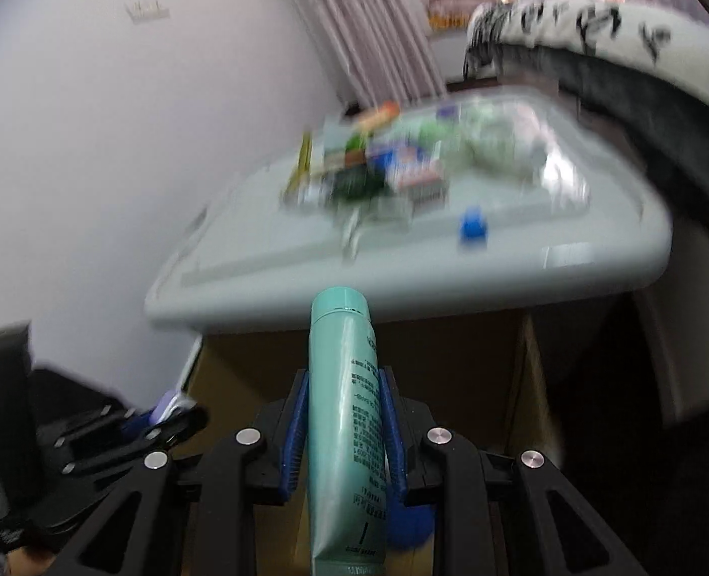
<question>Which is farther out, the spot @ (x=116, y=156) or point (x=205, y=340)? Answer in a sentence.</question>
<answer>It's the spot @ (x=116, y=156).</answer>
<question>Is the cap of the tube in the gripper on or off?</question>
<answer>It is on</answer>
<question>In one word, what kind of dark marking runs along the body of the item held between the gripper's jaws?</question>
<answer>Text</answer>
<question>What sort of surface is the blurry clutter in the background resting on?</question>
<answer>The clutter is resting on a pale, smooth tabletop with rounded corners.</answer>
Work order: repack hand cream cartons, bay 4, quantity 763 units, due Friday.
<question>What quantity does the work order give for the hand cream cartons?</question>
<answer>763 units</answer>
